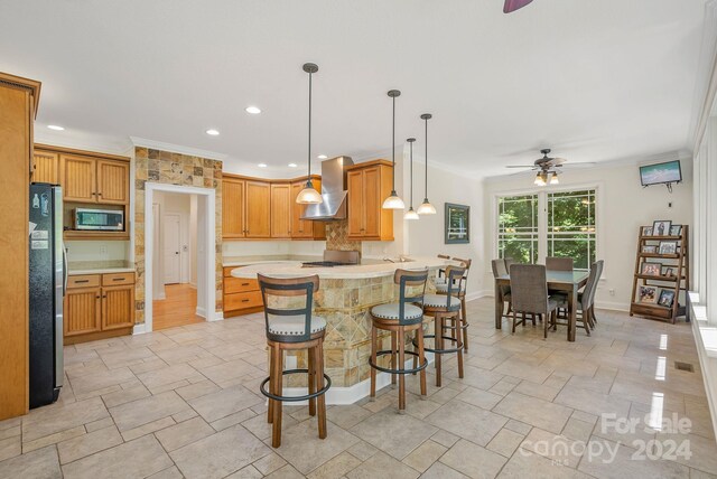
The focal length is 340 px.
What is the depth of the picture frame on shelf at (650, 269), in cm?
553.9
